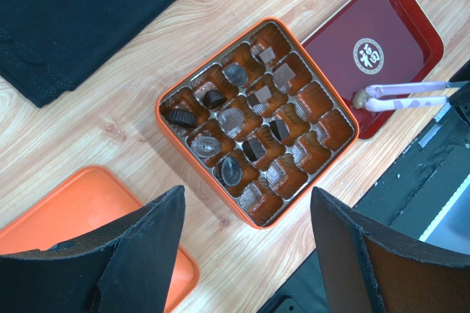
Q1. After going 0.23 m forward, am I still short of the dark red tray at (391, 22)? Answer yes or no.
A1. Yes

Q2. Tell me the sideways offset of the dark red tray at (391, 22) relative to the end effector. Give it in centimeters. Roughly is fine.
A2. Right 22 cm

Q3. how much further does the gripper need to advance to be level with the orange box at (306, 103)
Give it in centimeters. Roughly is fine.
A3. Approx. 21 cm

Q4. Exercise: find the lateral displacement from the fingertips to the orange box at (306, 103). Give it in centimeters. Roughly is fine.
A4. Right 7 cm

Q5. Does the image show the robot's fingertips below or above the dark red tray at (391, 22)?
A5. Below

